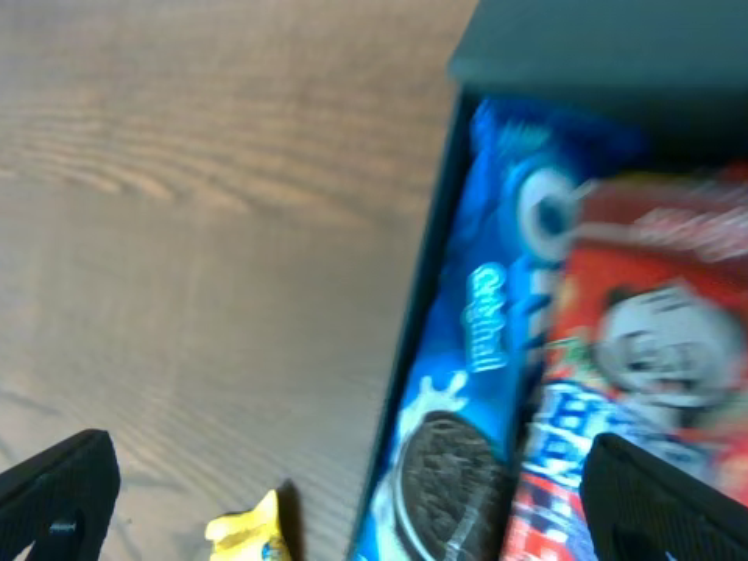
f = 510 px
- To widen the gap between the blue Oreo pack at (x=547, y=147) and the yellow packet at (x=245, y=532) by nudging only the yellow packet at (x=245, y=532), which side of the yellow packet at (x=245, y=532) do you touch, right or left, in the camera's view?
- right
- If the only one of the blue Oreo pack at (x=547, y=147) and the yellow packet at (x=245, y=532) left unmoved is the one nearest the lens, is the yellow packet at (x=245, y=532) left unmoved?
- no
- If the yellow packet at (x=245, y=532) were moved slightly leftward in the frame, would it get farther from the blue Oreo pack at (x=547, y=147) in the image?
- yes
